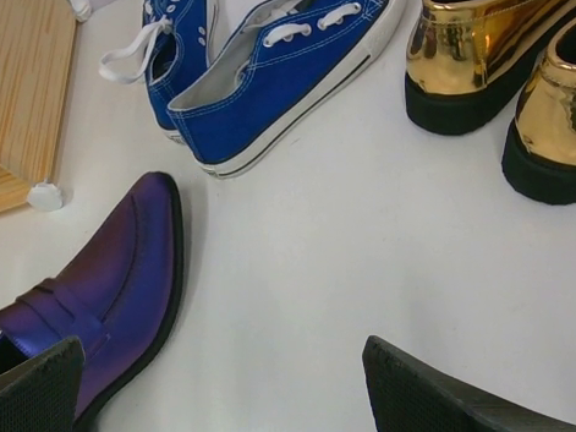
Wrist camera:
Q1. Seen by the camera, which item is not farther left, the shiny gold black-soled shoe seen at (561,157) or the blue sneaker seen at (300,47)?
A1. The shiny gold black-soled shoe.

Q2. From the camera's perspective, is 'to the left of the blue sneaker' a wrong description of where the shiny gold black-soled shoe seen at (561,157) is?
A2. Yes.

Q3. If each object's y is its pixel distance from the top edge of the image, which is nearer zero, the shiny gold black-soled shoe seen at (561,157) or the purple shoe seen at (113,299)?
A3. The shiny gold black-soled shoe.

